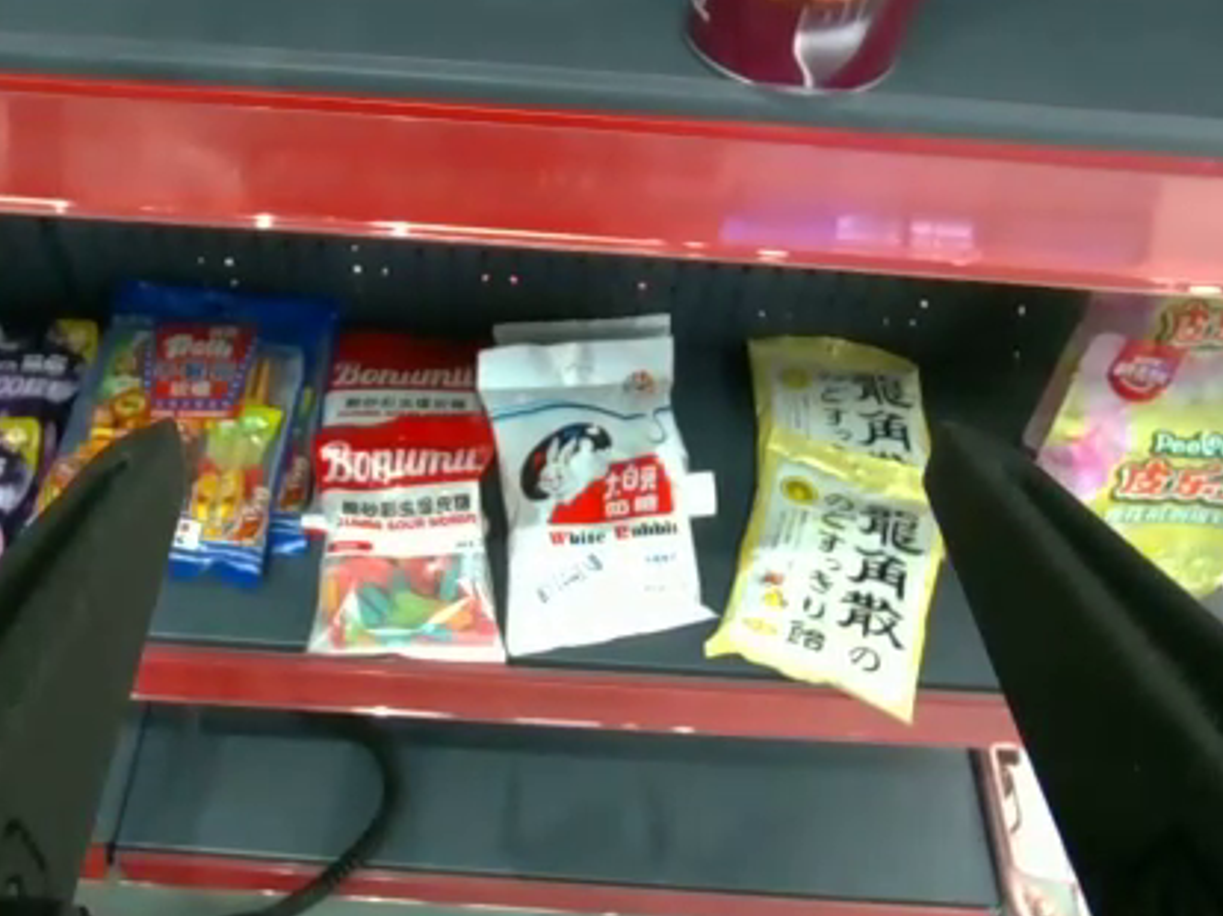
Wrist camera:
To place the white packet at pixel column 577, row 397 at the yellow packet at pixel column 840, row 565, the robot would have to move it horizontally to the right in the image.
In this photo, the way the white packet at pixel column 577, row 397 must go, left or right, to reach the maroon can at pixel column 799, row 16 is right.
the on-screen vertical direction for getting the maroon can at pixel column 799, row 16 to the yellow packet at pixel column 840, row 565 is down
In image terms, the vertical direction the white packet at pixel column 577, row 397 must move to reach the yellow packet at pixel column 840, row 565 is down.
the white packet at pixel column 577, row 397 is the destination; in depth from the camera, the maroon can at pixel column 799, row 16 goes farther
